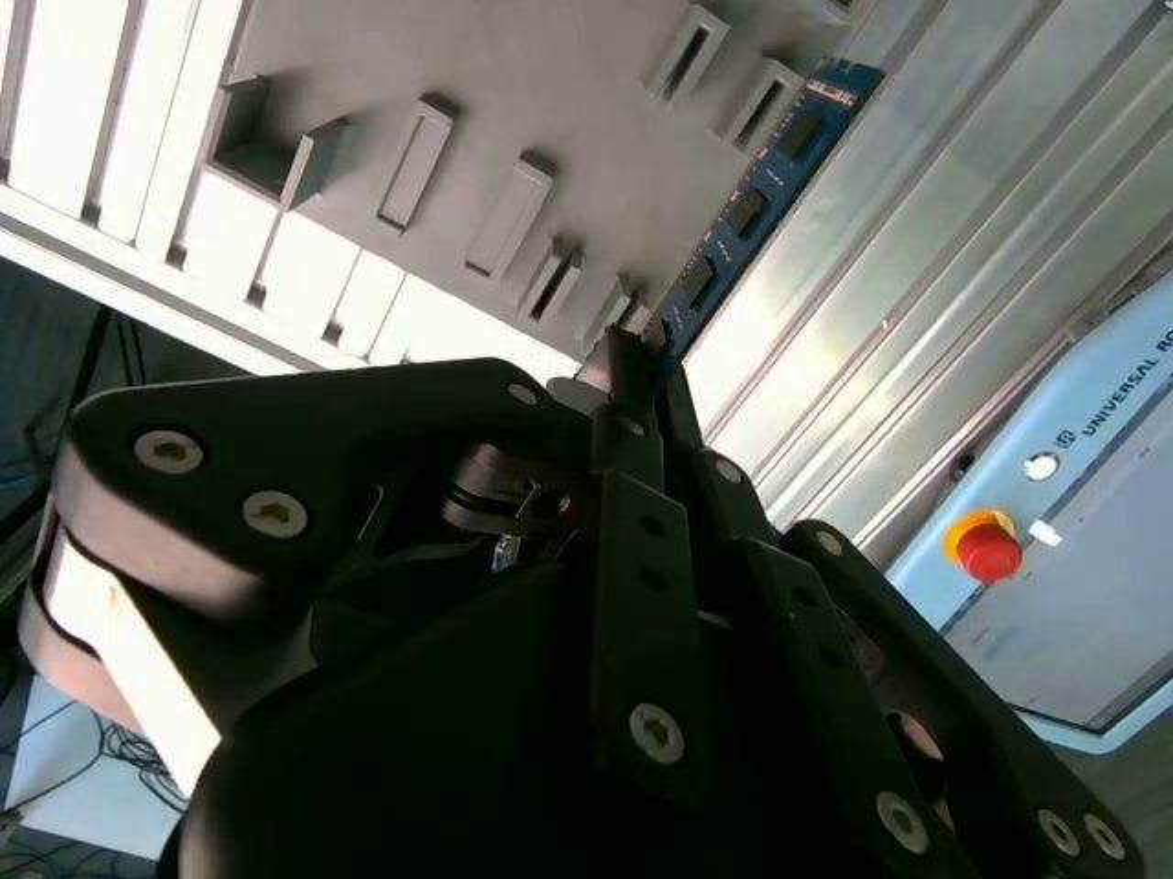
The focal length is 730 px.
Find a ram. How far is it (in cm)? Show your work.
Position in the image: (761, 184)
Edge pixels: (669, 327), (856, 62)
Size in pixels = √((856 − 669)² + (327 − 62)²) = 324 px
Physical size ≈ 6.1 cm
Depth = focal length × physical size / size in pixels = 730 × 6.1 / 324 = 13.7 cm
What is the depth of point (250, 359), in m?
0.371
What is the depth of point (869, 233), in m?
0.336
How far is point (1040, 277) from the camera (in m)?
0.346
